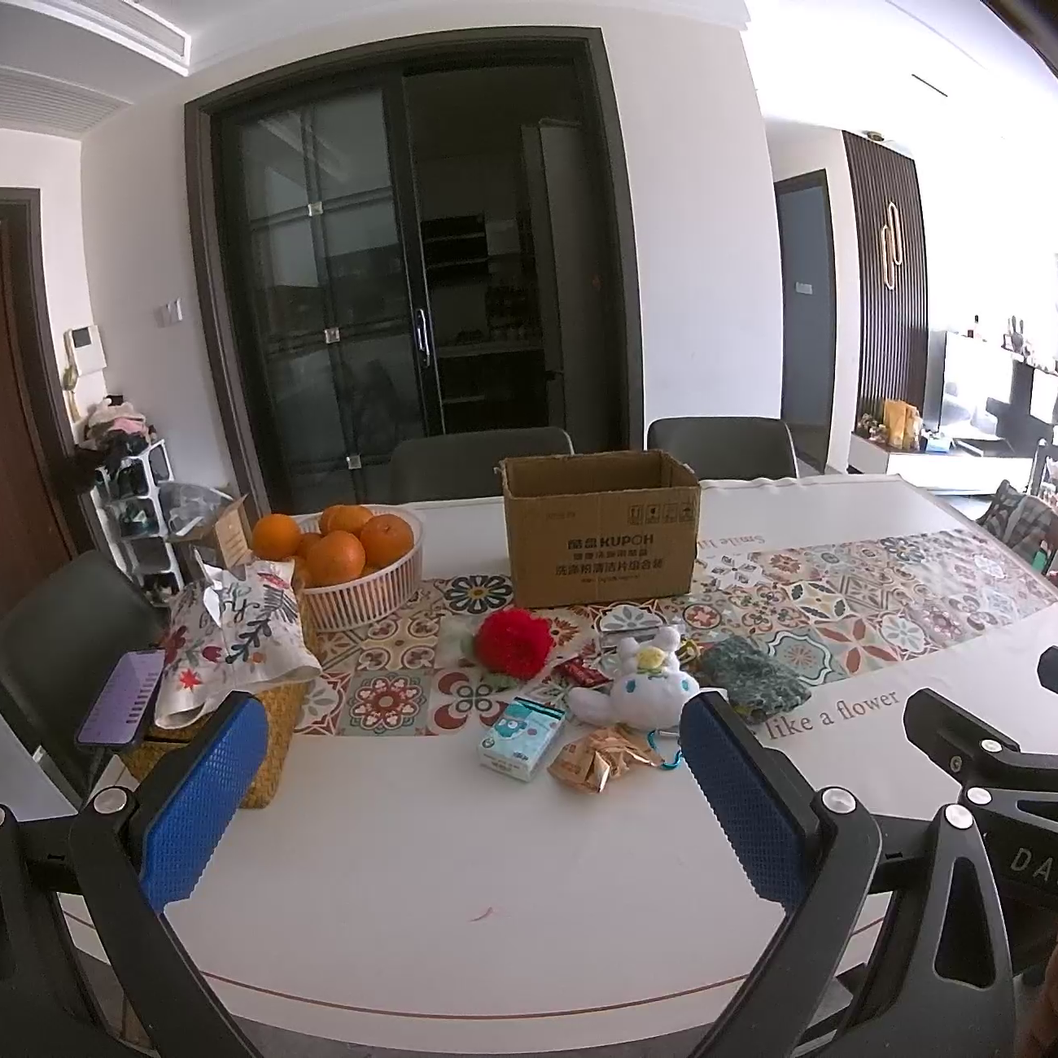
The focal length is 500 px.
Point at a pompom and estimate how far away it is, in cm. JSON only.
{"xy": [513, 640], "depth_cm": 48.7}
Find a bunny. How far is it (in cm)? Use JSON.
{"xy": [649, 696], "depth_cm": 40.8}
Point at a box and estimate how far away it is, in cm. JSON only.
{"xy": [603, 526], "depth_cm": 56.0}
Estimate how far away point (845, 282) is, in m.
2.072
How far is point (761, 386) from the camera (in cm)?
160.6
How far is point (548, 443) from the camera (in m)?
0.957
